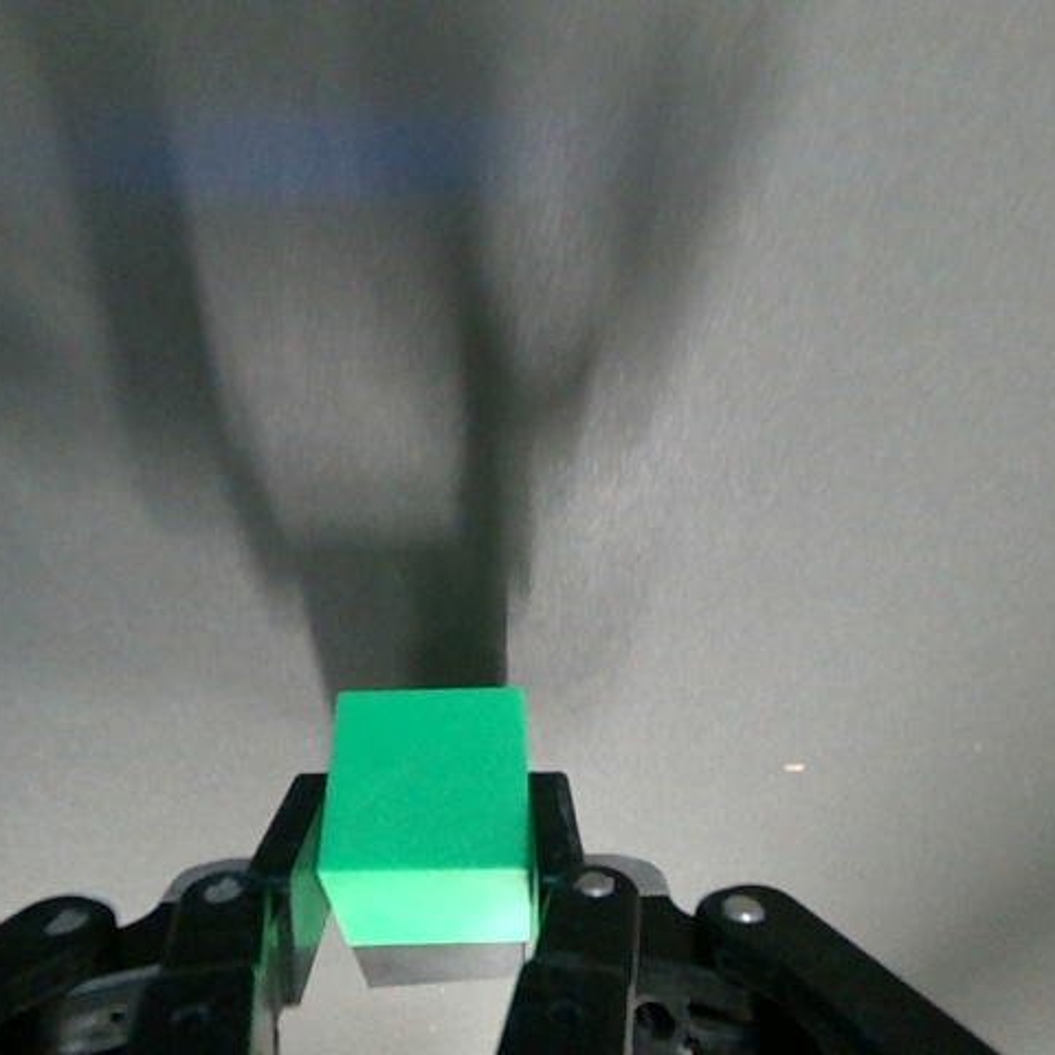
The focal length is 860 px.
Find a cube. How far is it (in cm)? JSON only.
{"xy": [427, 818], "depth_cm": 14.0}
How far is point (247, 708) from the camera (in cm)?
18.9
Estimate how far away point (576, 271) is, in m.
0.12
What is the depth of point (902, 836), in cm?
22.9
